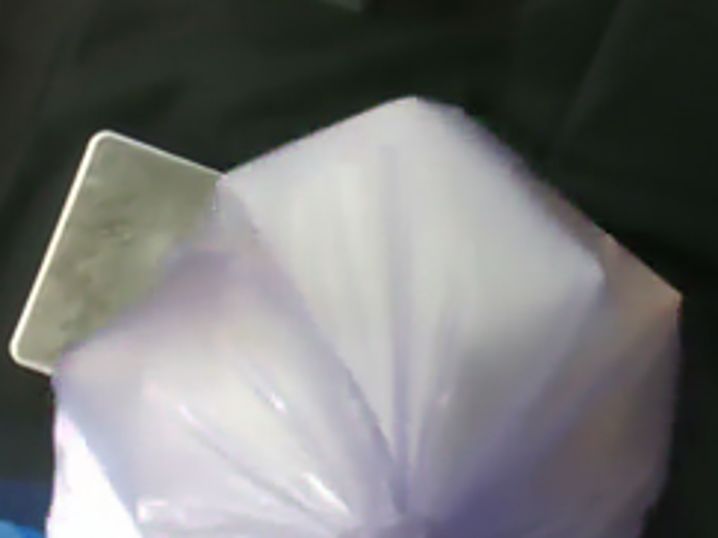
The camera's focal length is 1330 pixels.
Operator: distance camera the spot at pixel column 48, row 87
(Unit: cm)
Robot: That's 57.6 centimeters.
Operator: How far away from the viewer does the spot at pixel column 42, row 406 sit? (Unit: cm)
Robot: About 57.8 centimeters from the camera.
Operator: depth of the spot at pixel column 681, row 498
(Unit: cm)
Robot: Somewhere near 57.5 centimeters.
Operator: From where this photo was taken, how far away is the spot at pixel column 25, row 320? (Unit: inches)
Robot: Looks like 22.5 inches.
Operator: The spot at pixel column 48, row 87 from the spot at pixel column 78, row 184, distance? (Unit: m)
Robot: I'd say 0.044 meters.
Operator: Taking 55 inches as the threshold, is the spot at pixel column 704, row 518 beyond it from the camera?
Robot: no
